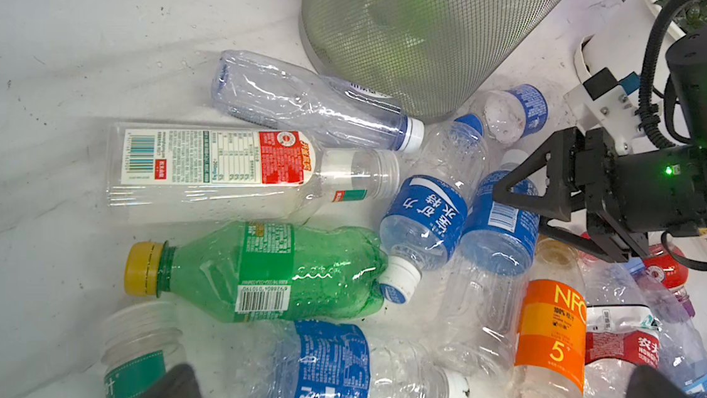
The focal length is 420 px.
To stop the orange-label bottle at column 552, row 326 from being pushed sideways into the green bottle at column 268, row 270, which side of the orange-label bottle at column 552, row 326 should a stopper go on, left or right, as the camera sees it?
left

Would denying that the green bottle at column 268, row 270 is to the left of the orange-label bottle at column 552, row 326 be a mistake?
yes

